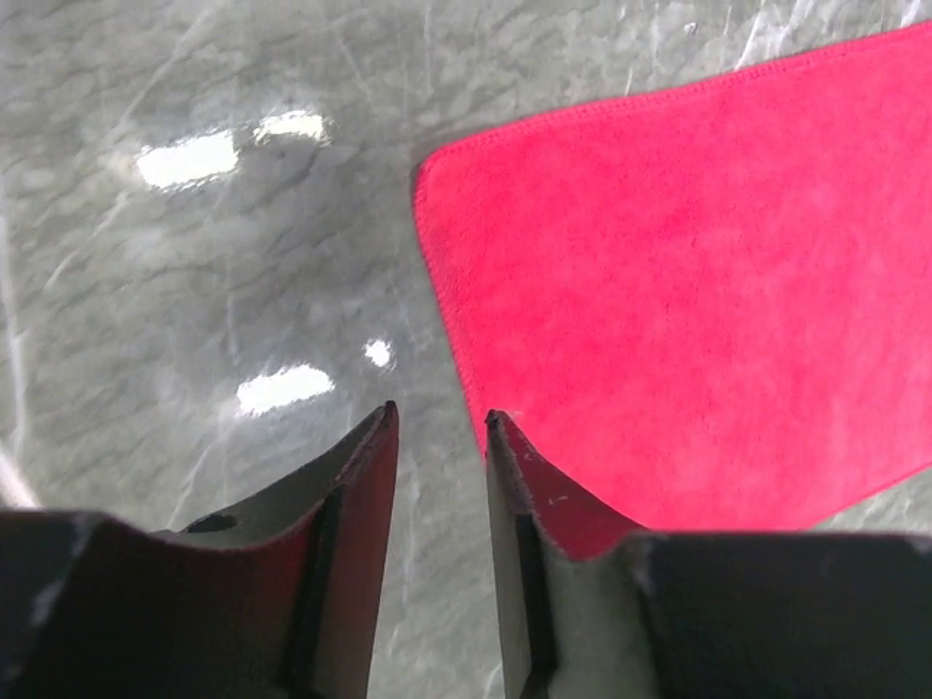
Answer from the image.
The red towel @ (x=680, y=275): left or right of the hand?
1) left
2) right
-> 2) right
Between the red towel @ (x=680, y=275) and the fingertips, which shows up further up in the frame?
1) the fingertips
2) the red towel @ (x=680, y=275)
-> 2) the red towel @ (x=680, y=275)
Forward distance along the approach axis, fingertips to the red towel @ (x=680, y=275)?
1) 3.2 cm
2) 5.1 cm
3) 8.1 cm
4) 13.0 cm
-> 4) 13.0 cm
